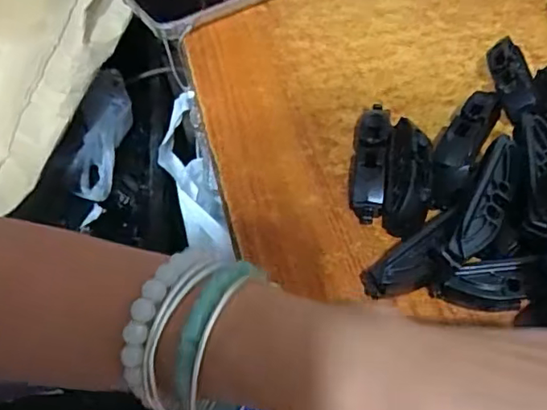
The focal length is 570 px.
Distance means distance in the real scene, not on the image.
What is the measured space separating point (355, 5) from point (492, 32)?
0.106m

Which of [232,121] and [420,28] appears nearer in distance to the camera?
[232,121]

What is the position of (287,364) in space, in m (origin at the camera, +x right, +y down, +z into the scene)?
(0.005, 0.048, 0.170)

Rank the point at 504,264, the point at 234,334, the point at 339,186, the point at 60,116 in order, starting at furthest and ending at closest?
the point at 60,116 > the point at 339,186 > the point at 504,264 > the point at 234,334

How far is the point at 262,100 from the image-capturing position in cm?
36.6

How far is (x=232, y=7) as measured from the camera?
0.433 metres

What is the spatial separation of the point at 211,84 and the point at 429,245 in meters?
0.196

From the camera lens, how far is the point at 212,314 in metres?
0.186

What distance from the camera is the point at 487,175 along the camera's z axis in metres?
0.252

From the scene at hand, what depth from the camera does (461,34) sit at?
391 mm

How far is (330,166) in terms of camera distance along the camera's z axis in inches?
12.59

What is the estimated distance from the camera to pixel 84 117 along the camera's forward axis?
819mm

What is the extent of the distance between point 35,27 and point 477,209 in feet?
2.230

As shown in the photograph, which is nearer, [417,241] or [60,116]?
[417,241]

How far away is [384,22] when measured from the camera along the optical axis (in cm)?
41.1

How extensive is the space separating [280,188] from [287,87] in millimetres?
91

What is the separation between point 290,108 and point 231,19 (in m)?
0.116

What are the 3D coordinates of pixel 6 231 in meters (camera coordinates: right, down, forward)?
(-0.104, 0.011, 0.241)

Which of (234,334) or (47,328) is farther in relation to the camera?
(47,328)

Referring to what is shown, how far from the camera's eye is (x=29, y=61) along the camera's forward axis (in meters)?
0.735

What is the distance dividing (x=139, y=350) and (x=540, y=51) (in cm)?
32.3

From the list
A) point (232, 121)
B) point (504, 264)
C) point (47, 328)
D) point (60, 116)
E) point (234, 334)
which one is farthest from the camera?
point (60, 116)

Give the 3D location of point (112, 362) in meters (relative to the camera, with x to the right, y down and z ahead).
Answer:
(-0.060, 0.060, 0.223)
